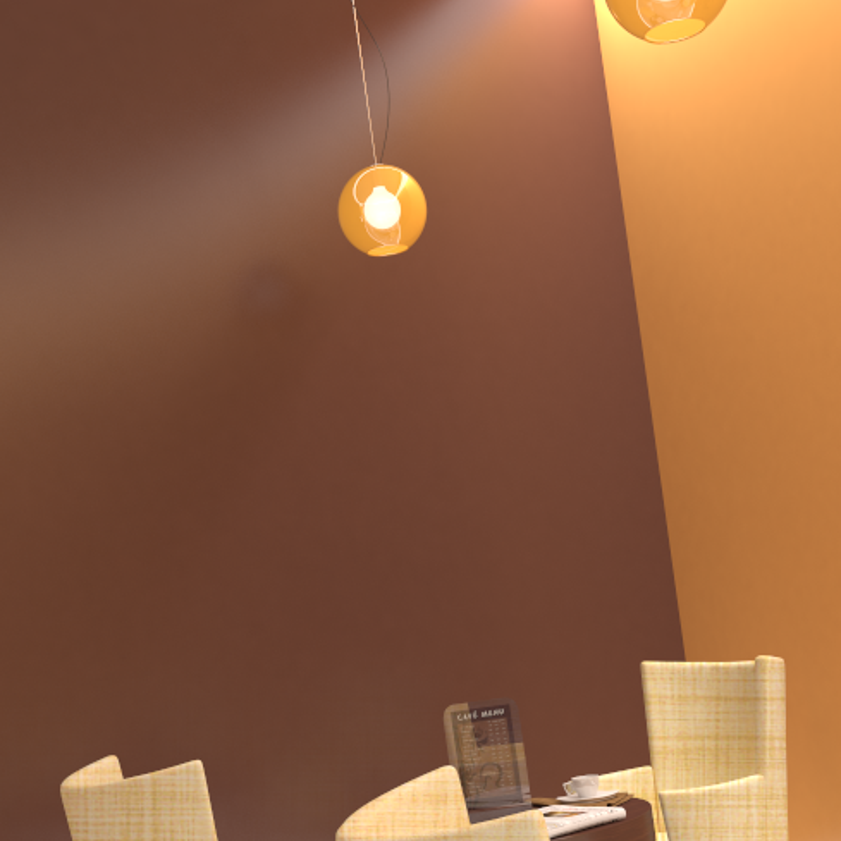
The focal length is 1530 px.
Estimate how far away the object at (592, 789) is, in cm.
431.3
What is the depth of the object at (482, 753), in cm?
421.0
